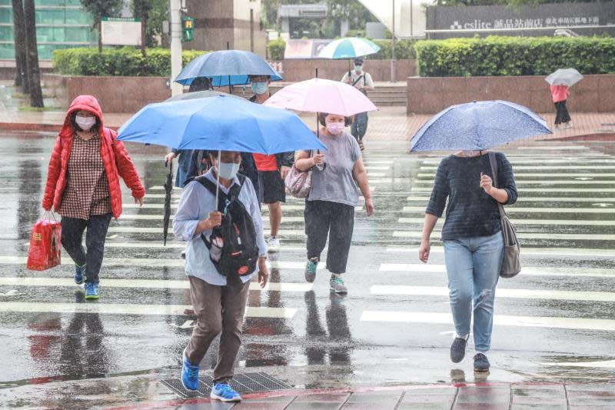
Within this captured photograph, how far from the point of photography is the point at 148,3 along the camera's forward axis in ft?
114

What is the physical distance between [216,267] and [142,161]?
15.0 meters

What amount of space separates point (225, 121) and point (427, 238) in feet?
6.90

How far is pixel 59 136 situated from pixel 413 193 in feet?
26.8

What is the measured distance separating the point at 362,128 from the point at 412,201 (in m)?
7.59

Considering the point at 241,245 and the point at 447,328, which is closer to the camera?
the point at 241,245

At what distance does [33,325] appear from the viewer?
8.53 meters

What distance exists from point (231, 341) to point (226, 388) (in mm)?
297

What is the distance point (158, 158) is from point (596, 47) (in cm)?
1557

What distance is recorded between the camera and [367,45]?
2288 cm

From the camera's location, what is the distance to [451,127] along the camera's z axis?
6.67 metres

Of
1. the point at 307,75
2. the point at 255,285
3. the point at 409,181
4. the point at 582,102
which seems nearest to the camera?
the point at 255,285

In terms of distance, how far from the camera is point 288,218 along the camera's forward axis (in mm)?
14008

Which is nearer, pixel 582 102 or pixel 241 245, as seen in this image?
pixel 241 245

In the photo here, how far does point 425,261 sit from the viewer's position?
7.32 metres

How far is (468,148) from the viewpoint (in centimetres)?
649

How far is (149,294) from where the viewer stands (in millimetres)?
9633

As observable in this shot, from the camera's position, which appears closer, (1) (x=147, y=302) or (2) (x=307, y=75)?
(1) (x=147, y=302)

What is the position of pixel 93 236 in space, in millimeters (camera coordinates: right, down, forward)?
(-2014, 297, 9195)

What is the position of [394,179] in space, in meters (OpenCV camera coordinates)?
(1.59, -0.46, 17.80)

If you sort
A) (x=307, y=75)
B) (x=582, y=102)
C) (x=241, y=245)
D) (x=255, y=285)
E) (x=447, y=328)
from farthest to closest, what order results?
1. (x=307, y=75)
2. (x=582, y=102)
3. (x=255, y=285)
4. (x=447, y=328)
5. (x=241, y=245)

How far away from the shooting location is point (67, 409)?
6.17m

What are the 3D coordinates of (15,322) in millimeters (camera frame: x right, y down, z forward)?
(-2572, 1037, 8617)
